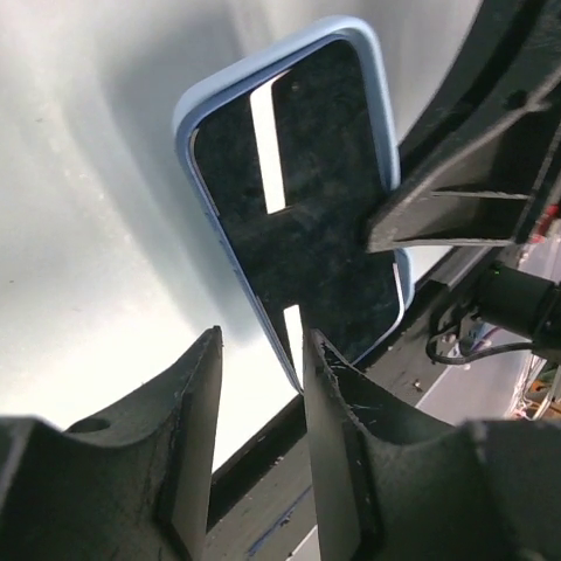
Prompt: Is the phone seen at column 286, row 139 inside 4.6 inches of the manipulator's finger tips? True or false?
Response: True.

